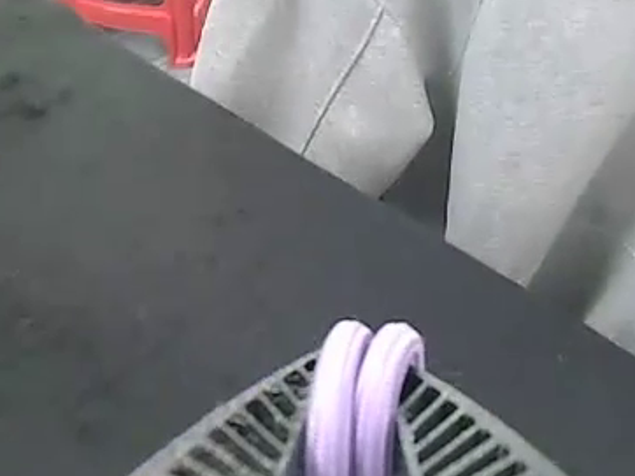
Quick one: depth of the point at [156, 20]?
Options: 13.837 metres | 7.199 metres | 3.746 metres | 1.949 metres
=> 1.949 metres
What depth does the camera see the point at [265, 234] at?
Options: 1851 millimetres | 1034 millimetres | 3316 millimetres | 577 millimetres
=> 577 millimetres
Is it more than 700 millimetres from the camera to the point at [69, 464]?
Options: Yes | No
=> No
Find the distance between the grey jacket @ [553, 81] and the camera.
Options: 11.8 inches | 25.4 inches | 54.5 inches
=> 25.4 inches
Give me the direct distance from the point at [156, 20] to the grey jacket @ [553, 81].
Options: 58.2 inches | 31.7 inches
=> 58.2 inches
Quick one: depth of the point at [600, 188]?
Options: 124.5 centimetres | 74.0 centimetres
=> 74.0 centimetres
